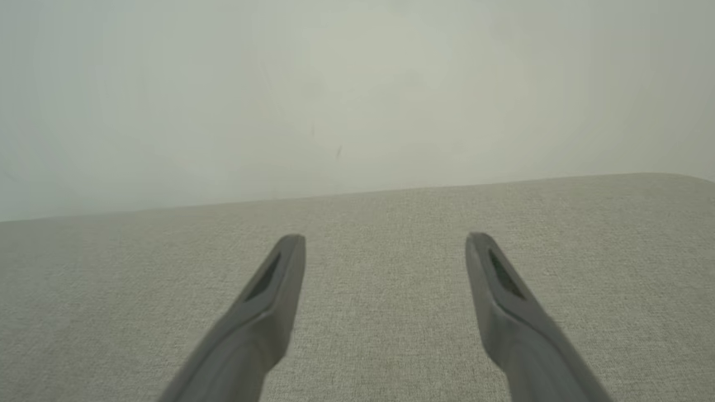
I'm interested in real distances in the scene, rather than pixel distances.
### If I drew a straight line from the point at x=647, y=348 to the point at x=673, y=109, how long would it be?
43.6 centimeters.

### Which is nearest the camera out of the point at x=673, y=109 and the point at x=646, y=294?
The point at x=646, y=294.

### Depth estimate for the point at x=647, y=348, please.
21.4 centimeters.

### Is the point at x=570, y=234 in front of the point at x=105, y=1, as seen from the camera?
Yes.

